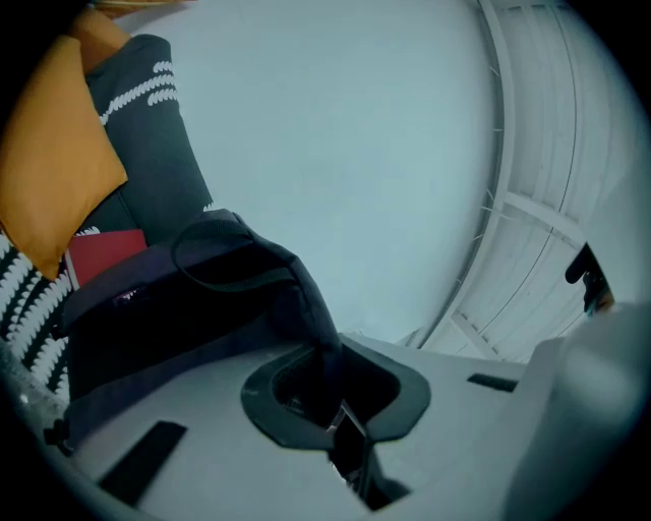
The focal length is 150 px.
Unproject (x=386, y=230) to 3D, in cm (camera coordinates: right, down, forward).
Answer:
(35.3, -17.5, 87.1)

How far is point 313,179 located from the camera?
0.60 metres

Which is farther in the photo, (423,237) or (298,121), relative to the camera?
(423,237)

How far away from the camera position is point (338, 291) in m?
1.03

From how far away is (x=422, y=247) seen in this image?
1073mm

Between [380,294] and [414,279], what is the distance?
0.37 meters

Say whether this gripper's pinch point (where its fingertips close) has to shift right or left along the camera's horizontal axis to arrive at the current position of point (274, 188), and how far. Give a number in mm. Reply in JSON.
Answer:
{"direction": "left", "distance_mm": 223}

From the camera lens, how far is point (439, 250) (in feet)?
3.88

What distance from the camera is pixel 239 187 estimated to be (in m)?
0.53

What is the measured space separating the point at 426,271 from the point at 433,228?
0.46 m

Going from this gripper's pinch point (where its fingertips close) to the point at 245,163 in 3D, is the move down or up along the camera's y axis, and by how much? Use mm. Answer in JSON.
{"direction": "up", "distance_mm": 421}

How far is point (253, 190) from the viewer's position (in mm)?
554

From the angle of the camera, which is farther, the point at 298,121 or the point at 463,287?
the point at 463,287

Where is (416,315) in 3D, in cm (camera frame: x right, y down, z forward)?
(120.5, 75.5, 182.4)

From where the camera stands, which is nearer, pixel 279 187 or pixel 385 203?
pixel 279 187

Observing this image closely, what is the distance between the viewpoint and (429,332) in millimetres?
2547

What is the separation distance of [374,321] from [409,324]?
0.85 metres

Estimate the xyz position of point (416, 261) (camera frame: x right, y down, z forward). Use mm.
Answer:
(722, 10, 1132)

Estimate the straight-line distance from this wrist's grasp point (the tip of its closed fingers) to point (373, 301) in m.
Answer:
1.24

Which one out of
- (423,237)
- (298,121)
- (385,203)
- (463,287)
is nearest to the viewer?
(298,121)

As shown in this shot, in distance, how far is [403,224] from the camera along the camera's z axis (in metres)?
0.89

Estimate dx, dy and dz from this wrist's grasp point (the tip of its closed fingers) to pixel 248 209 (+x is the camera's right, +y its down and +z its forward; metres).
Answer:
(-0.335, -0.267, 0.477)

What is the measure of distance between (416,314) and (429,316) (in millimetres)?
550

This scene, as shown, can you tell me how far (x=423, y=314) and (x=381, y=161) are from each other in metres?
2.10

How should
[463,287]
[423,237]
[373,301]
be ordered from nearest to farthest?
[423,237] → [373,301] → [463,287]

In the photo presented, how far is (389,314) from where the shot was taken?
1.50m

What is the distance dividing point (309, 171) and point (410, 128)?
1.868ft
